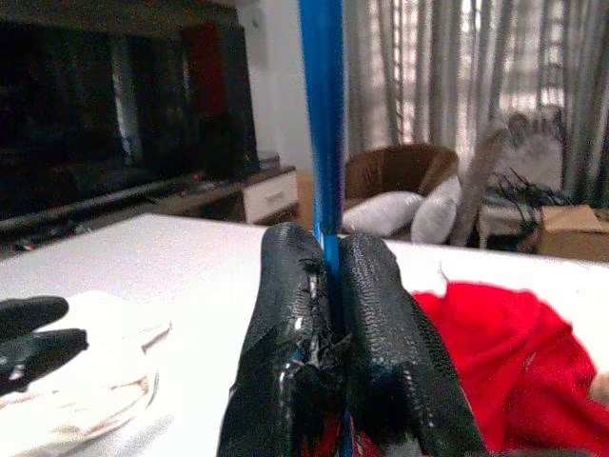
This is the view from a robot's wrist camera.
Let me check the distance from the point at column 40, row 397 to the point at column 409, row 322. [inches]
Somewhere around 15.7 inches.

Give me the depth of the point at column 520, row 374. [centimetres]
I'd estimate 27.8 centimetres.

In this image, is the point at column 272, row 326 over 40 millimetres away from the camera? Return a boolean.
True

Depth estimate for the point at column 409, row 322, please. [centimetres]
6.5 centimetres from the camera.

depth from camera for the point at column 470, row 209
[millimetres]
It's 993 millimetres away.

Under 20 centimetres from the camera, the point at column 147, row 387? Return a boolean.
False

